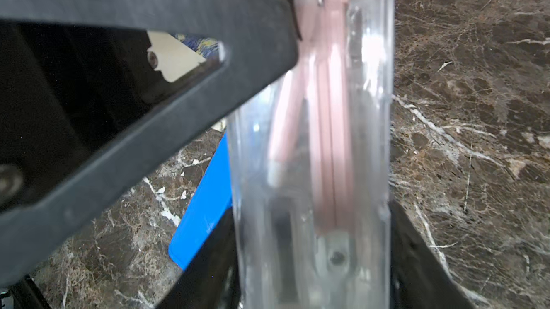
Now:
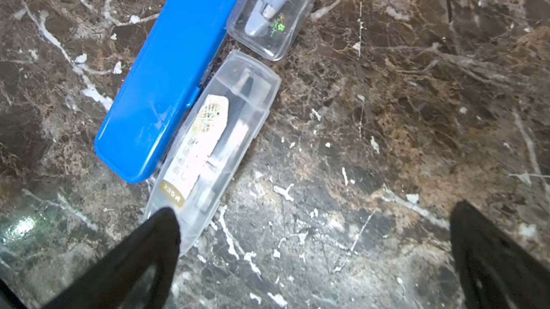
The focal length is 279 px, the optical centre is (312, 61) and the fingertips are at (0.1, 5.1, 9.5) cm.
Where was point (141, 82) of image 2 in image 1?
[198, 204]
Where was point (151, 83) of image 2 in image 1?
[204, 204]
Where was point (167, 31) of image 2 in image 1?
[215, 172]
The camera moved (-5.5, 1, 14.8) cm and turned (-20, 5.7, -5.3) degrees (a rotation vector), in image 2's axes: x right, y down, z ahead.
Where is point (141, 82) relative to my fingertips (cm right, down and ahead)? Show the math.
Match in image 1: (198, 204)
Lens distortion: small
With the camera's turn undone = (198, 204) rotated by (20, -5.7, 5.3) degrees = (170, 88)
Shift in x = 170 − 141 = 29 px
Pixels from centre = 170 − 312 = -142 px
Depth = (focal length × move right − pixels from centre × move ahead) ÷ shift = (279 × (-5.5) − (-142) × 14.8) ÷ 29 = (-1534.5 − (-2101.6)) ÷ 29 = 567.1 ÷ 29 = 19.6 cm
Right of the camera = (x − centre x) × depth ÷ focal length = (141 − 312) × 19.6 ÷ 279 = -12.0 cm
Down from the camera = (y − centre y) × depth ÷ focal length = (82 − 61) × 19.6 ÷ 279 = 1.5 cm
Offset = (right, down, depth) − fingertips = (-12.0, 1.5, 19.6) − (0.1, 5.1, 9.5) = (-12.1, -3.6, 10.1) cm
Between the fingers? no
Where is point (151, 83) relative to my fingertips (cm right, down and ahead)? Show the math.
Match in image 1: (204, 204)
Lens distortion: small, but non-square pixels can throw off triangulation
Estimated depth ≈ 19.7 cm
Right of the camera = (x − centre x) × depth ÷ focal length = (151 − 312) × 19.7 ÷ 279 = -11.4 cm
Down from the camera = (y − centre y) × depth ÷ focal length = (83 − 61) × 19.7 ÷ 279 = 1.6 cm
Offset = (right, down, depth) − fingertips = (-11.4, 1.6, 19.7) − (0.1, 5.1, 9.5) = (-11.5, -3.5, 10.2) cm
Between the fingers? no
